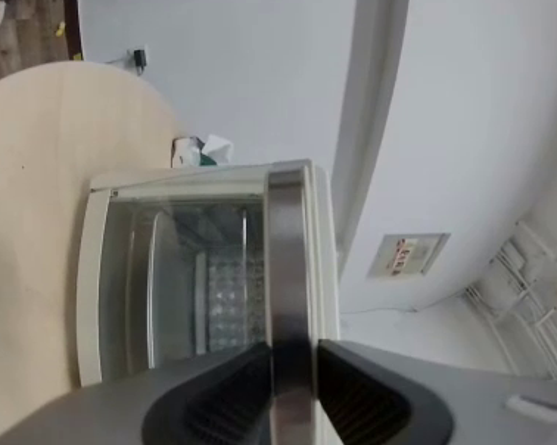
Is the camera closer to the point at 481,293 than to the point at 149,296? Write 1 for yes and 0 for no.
0

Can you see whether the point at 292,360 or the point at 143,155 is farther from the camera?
the point at 143,155

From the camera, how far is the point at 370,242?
129.0 cm

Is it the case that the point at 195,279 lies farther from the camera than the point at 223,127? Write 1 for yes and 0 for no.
0

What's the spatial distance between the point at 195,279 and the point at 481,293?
262.7 cm

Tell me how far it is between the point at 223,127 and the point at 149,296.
94.5 cm

